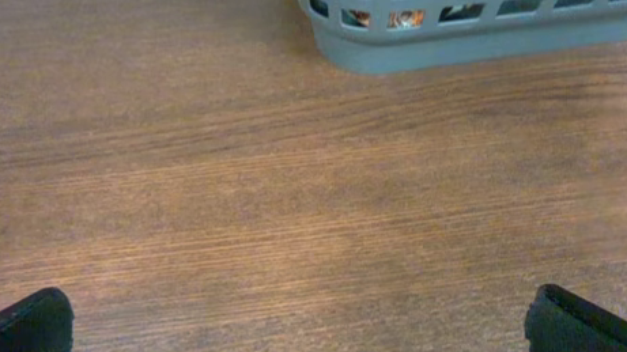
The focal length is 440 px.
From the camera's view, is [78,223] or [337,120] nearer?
[78,223]

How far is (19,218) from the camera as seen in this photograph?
0.241 meters

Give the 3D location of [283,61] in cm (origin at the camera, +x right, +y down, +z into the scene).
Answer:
(-2.1, -8.1, 30.9)

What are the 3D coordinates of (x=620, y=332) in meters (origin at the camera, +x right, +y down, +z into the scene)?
(0.047, 0.024, 0.068)

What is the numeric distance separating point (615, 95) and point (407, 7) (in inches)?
6.21

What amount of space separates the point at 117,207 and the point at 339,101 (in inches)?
5.80

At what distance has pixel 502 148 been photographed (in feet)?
0.858

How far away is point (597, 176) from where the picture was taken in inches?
9.79

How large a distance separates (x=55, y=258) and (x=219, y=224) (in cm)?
8.5

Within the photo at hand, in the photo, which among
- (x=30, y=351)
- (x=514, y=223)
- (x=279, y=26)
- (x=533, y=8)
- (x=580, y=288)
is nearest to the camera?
(x=30, y=351)

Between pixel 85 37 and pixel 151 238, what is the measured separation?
0.192m

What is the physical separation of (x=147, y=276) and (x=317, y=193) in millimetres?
97

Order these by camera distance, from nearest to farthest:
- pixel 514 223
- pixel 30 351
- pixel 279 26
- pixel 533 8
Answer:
1. pixel 30 351
2. pixel 514 223
3. pixel 533 8
4. pixel 279 26

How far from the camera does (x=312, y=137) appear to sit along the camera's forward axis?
0.269 m

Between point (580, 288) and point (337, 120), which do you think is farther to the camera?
point (337, 120)

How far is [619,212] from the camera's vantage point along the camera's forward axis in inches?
9.27

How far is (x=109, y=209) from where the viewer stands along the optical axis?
9.58 inches

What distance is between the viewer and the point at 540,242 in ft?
0.744

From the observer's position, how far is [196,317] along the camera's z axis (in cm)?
20.9

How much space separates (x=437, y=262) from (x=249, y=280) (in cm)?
9.3

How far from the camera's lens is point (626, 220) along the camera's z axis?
23.3 centimetres

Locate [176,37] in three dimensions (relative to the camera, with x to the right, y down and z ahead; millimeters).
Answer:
(-104, -105, 328)
